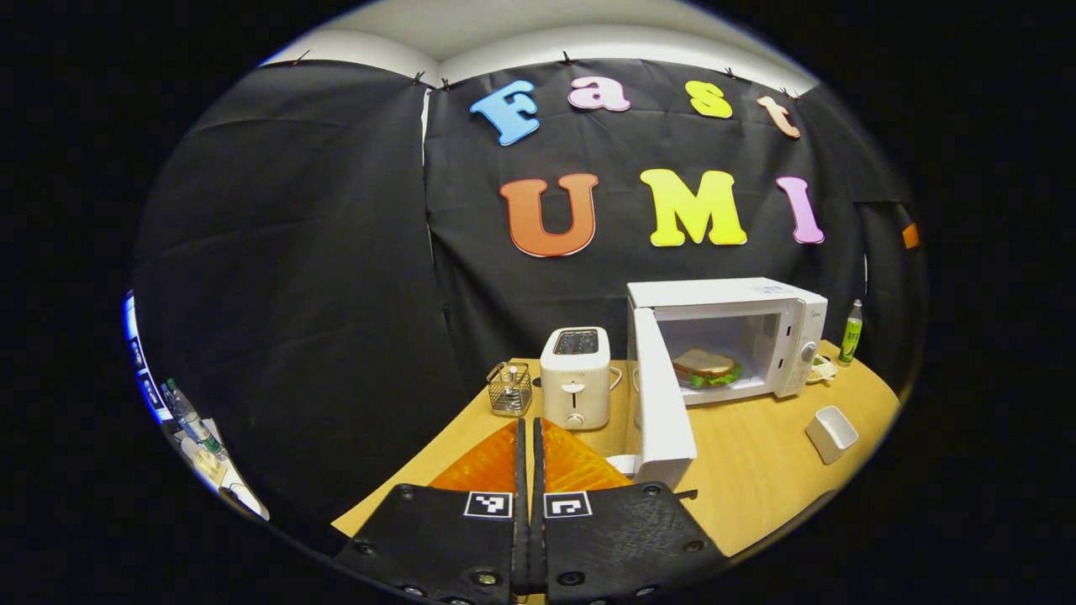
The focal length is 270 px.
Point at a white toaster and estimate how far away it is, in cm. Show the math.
Pixel: (573, 360)
Endpoints: (541, 379), (610, 377)
Span in the image = √((610 − 541)² + (379 − 377)²) = 69 px
Real span ≈ 11.0 cm
Depth = focal length × real span / span in the image = 270 × 11.0 / 69 = 43.0 cm
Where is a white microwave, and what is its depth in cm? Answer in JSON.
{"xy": [689, 318], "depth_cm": 36.9}
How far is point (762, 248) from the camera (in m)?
0.62
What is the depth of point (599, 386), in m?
0.40
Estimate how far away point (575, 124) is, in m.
0.68
